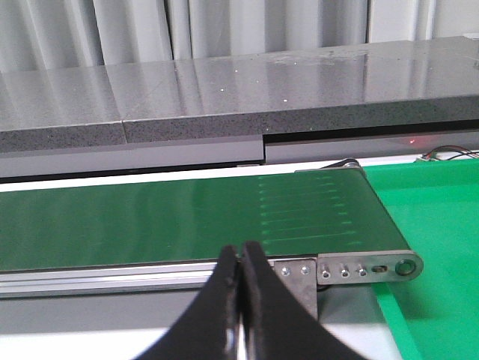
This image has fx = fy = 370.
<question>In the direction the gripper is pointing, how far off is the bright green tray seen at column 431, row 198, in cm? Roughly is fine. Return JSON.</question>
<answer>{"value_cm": 33}</answer>
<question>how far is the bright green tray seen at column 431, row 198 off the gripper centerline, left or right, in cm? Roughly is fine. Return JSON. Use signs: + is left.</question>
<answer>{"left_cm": -24}</answer>
